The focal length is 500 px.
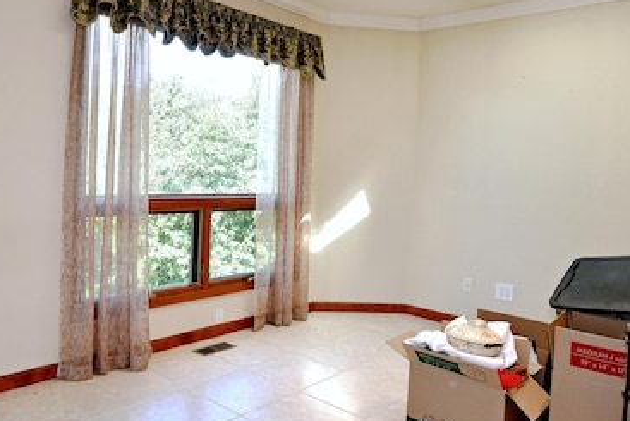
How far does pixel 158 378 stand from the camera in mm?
2938

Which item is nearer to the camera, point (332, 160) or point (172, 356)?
point (172, 356)

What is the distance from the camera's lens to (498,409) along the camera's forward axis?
7.24 ft

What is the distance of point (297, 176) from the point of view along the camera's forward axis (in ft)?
13.3

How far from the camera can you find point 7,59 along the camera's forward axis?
2454mm

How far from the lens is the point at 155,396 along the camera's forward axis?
8.90 ft

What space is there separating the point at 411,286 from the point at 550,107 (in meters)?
1.85

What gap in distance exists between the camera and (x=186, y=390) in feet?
9.20

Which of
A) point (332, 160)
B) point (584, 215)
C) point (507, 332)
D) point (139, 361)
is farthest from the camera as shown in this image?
point (332, 160)

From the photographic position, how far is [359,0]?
153 inches

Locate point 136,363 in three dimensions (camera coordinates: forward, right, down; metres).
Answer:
(2.99, -1.09, 0.92)

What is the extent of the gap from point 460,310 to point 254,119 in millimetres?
2304

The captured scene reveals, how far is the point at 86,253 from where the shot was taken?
2785 mm

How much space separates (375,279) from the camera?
4527 mm

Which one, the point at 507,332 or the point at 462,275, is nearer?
the point at 507,332

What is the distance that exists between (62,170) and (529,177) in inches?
129

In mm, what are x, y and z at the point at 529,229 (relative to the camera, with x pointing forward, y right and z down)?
(3932, 1613, 130)

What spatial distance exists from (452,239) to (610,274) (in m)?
1.72

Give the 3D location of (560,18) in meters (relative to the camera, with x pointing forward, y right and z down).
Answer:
(3.71, 1.79, -1.42)

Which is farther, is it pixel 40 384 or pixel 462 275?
pixel 462 275

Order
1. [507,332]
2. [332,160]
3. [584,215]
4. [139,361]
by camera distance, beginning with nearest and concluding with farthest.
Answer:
1. [507,332]
2. [139,361]
3. [584,215]
4. [332,160]

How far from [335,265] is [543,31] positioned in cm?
247

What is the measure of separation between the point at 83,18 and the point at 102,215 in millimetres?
1119
